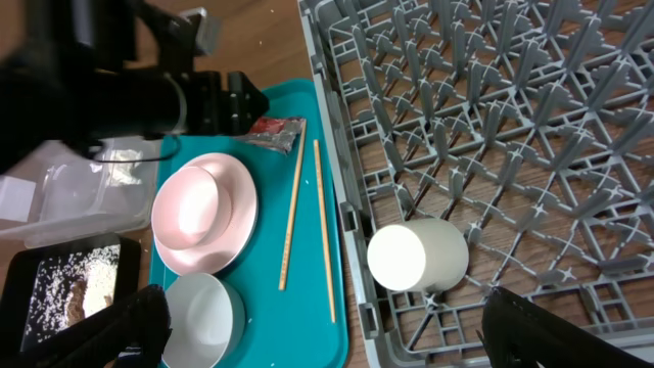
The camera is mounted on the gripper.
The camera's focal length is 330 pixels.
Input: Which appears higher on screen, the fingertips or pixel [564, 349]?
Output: the fingertips
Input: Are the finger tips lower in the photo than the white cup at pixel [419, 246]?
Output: yes
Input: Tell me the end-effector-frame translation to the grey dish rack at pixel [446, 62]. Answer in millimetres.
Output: 152 mm to the right; 35 mm up; 374 mm forward
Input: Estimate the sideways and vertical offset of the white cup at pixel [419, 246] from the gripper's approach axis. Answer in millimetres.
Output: 78 mm to the right; 91 mm down
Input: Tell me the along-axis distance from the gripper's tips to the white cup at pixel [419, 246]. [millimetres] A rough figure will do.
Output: 156 mm
